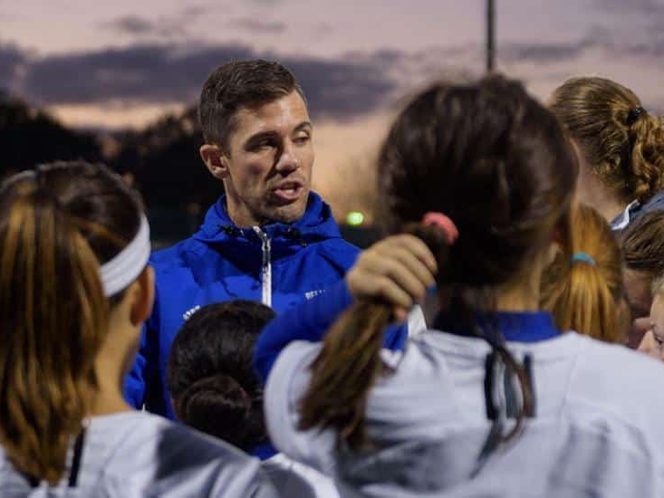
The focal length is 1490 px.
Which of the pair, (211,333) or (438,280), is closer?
(438,280)

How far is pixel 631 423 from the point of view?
89.5 inches

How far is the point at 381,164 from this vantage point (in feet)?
7.95

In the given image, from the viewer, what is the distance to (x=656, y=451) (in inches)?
89.9

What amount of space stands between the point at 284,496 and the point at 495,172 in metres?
0.61

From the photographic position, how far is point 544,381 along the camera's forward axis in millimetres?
2280

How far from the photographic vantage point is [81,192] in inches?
93.3

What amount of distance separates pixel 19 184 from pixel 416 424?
0.75m

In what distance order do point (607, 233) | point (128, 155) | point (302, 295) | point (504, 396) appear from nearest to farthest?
point (504, 396) → point (607, 233) → point (302, 295) → point (128, 155)

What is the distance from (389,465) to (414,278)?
297 millimetres

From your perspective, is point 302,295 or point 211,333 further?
point 302,295

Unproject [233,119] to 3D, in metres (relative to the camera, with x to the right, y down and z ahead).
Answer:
(-0.28, -0.37, 4.24)

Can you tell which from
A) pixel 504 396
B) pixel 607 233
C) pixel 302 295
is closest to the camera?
pixel 504 396

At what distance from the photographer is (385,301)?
226cm

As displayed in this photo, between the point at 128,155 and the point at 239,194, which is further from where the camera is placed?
the point at 128,155

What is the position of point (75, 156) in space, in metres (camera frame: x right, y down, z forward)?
(-9.62, -3.48, 55.80)

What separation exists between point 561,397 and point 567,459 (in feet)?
0.30

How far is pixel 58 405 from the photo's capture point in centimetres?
226

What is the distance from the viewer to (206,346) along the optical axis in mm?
2878

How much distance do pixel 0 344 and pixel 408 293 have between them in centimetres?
64

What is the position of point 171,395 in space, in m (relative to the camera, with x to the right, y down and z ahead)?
(-0.32, 0.29, 2.94)

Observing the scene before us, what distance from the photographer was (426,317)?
7.96 ft

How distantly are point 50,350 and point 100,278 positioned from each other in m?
0.14
